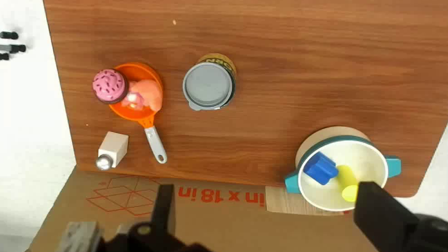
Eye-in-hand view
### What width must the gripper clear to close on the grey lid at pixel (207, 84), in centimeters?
6.6

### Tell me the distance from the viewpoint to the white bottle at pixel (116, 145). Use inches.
20.9

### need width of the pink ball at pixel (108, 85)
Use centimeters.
4.7

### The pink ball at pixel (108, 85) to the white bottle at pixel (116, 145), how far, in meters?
0.116

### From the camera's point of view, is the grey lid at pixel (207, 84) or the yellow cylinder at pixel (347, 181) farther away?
yellow cylinder

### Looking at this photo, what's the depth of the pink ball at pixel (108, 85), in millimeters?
444

